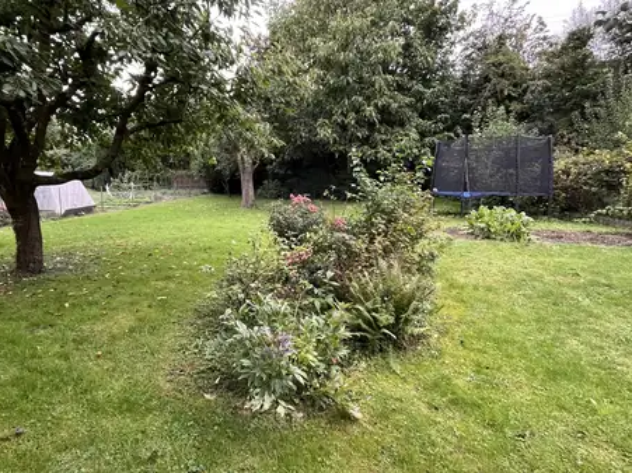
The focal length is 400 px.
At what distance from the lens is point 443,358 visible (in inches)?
111

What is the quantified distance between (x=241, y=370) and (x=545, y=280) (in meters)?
3.65

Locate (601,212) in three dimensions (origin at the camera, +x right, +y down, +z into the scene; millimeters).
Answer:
(5684, -489, 8387)

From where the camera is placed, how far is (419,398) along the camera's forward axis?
2.36m

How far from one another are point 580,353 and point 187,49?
12.3 ft

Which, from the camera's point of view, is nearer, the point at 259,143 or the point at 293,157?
the point at 259,143

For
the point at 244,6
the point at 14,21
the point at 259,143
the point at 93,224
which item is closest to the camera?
the point at 14,21

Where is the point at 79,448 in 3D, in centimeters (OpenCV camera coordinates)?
(-111, 99, 180)

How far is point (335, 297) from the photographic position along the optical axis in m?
3.21

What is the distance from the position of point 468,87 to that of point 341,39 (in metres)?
5.27

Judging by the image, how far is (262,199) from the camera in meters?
15.7

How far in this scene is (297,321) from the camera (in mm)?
2599

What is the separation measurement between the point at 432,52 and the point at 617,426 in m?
13.1

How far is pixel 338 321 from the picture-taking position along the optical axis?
2.57 metres

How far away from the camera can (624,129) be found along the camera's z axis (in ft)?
31.8

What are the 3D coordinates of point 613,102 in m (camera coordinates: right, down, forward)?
(7.40, -3.35, 10.53)

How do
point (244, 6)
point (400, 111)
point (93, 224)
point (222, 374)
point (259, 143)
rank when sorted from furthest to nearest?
point (400, 111), point (93, 224), point (259, 143), point (244, 6), point (222, 374)

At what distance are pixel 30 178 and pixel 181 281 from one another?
6.42 ft

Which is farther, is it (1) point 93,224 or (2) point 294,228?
(1) point 93,224

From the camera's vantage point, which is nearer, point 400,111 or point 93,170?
point 93,170

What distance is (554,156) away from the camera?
10518 mm

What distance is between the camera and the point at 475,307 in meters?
3.74

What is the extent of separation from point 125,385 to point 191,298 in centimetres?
152
